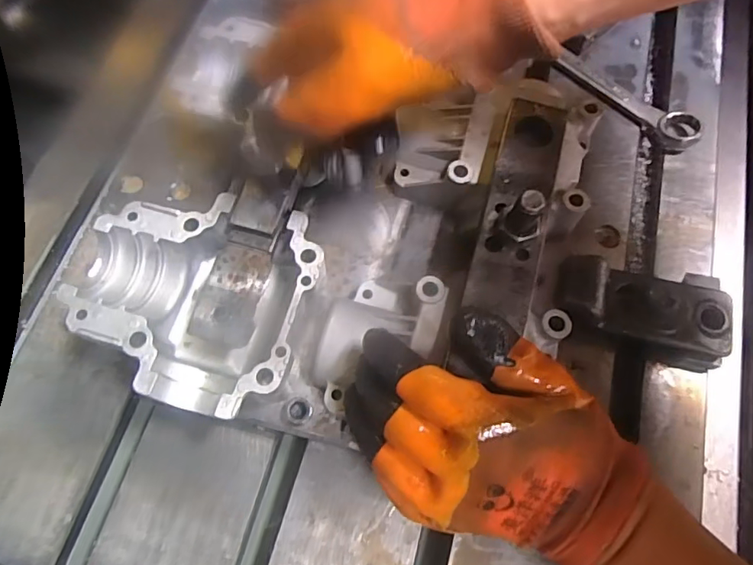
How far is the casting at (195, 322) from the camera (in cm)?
33.6
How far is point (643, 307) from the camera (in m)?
0.35
